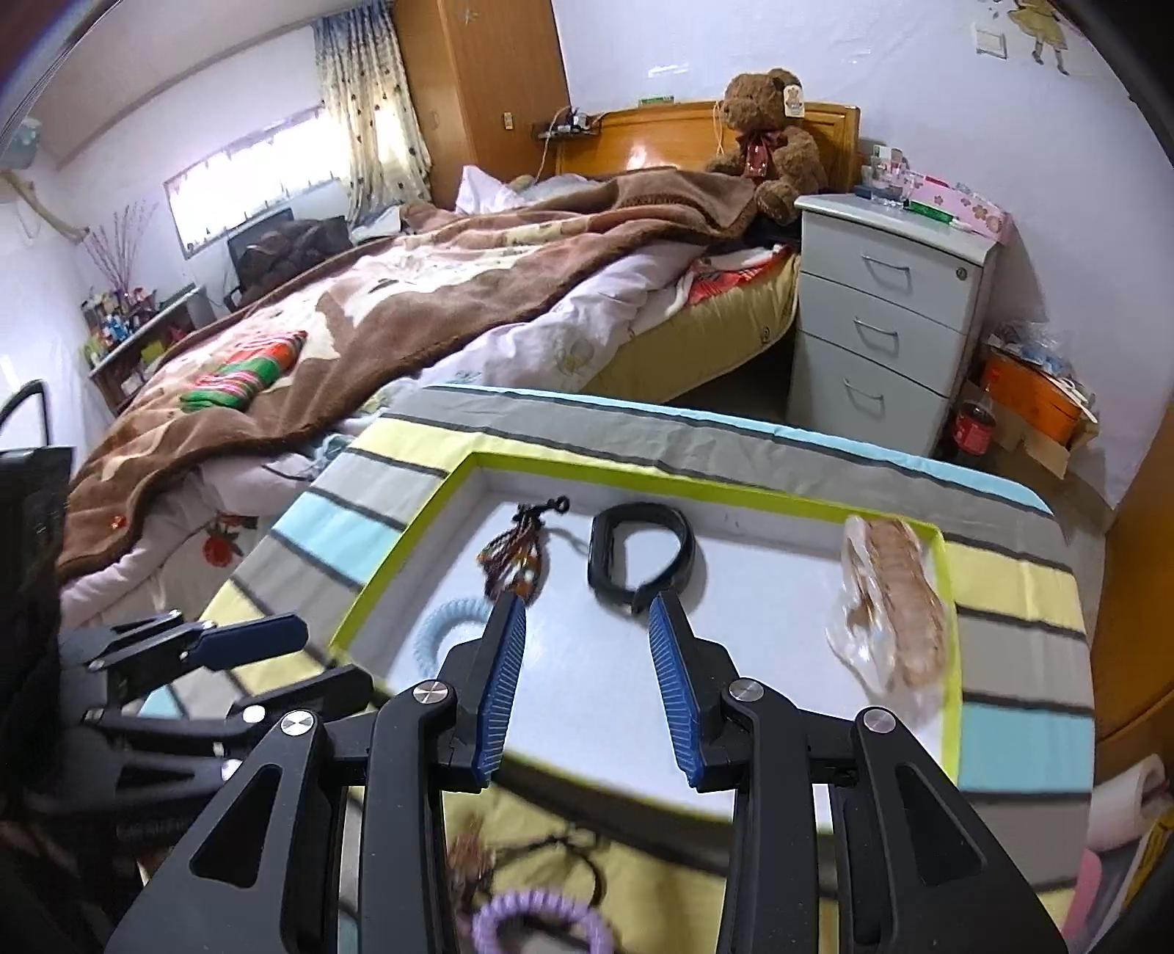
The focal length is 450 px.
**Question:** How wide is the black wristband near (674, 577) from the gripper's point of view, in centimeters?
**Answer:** 5.0 centimeters.

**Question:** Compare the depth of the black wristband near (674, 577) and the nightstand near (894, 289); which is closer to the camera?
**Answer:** The black wristband.

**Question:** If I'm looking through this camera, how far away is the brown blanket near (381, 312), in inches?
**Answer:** 27.6 inches.

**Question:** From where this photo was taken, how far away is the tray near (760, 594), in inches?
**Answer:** 8.2 inches.

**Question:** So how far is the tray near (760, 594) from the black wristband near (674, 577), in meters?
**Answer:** 0.047 meters.

